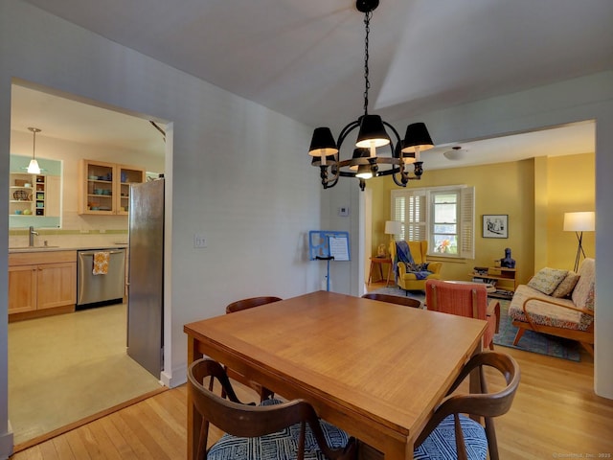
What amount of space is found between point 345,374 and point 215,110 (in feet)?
8.06

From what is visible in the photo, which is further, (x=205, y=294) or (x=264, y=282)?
(x=264, y=282)

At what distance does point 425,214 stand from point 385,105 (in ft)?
13.4

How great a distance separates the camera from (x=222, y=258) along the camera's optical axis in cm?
273

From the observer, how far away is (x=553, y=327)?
119 inches

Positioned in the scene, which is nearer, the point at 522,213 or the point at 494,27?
the point at 494,27

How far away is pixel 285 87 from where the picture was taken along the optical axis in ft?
8.74

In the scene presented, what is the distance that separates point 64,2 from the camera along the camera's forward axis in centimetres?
168

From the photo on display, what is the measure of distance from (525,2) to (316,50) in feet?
4.00

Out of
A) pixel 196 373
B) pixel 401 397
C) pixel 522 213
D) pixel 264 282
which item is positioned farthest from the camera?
pixel 522 213

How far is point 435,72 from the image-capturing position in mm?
2348

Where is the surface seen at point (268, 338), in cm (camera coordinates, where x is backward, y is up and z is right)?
(-135, -49, -17)

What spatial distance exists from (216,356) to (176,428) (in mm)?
973

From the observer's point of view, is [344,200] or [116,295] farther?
[116,295]

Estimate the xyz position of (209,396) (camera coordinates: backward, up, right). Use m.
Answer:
(-0.92, -0.51, -0.30)

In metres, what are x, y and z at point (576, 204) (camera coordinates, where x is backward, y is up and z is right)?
(-4.96, 0.42, 4.51)

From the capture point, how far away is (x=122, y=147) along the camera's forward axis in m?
4.82

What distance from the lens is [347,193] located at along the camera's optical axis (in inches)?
152

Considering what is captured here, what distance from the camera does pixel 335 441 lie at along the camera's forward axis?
1.17 metres

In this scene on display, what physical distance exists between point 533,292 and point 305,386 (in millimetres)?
4279

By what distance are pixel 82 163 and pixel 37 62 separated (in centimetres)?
337

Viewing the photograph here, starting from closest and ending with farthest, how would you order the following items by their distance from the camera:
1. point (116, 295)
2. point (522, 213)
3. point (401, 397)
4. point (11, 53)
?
1. point (401, 397)
2. point (11, 53)
3. point (116, 295)
4. point (522, 213)

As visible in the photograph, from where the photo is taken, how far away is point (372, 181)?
695 centimetres
